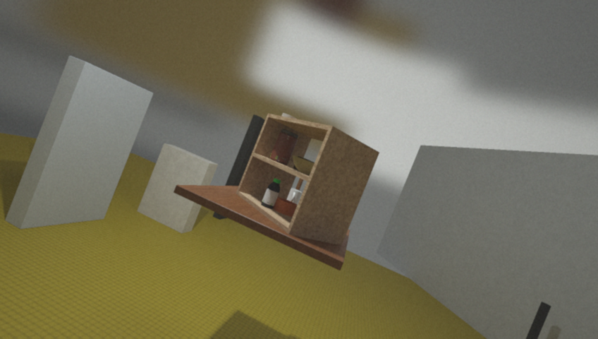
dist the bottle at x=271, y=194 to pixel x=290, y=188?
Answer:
About 0.9ft.
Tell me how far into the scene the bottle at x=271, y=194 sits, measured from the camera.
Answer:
About 4.0ft.
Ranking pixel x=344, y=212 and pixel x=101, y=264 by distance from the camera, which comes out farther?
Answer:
Pixel x=101, y=264.
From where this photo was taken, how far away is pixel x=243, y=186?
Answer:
About 4.4ft.
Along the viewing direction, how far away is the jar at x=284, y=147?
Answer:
About 4.2ft.
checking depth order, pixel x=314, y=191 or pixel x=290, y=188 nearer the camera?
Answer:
Pixel x=314, y=191.
